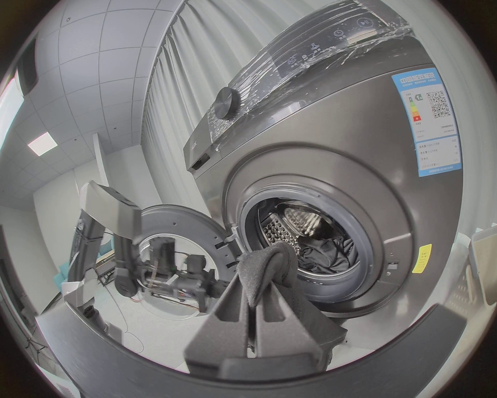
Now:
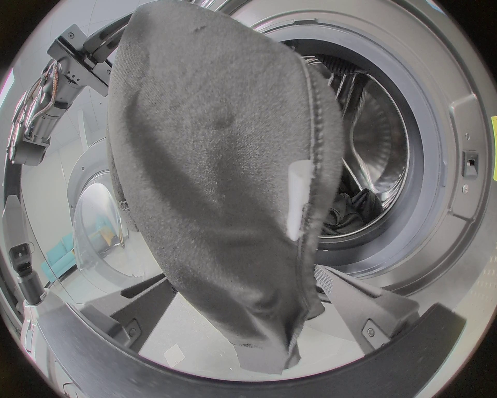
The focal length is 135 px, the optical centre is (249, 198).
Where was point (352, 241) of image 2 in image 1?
[336, 281]
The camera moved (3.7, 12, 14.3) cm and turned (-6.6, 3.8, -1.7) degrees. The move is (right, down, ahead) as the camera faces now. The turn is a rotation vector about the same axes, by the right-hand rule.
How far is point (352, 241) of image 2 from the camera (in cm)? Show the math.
Match in image 1: (336, 281)
Lens distortion: too large to triangulate
Depth ~ 17.9 cm
